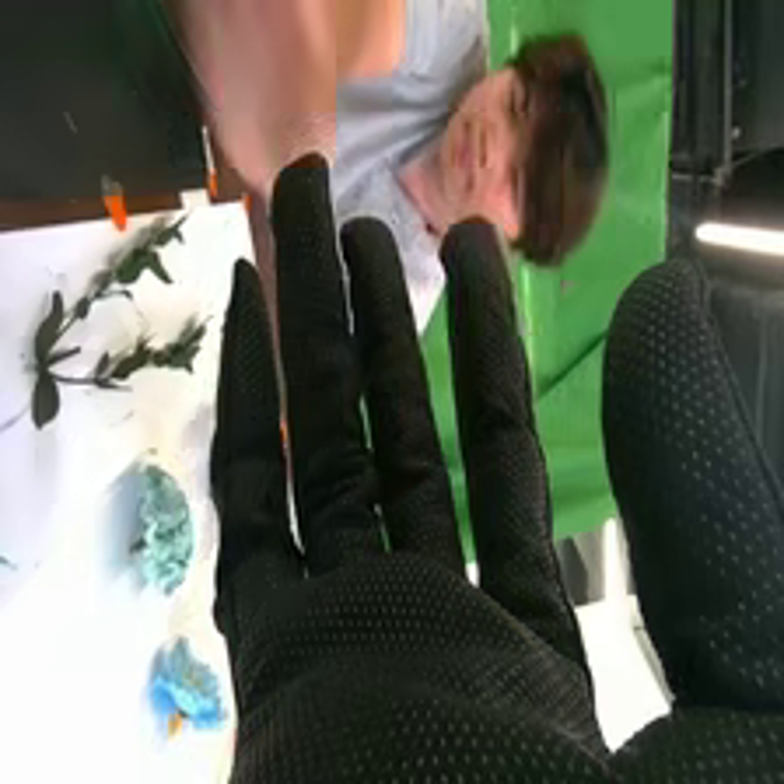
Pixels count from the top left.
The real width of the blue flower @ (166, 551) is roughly 28 millimetres.
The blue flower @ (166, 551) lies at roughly 235 millimetres from the camera.
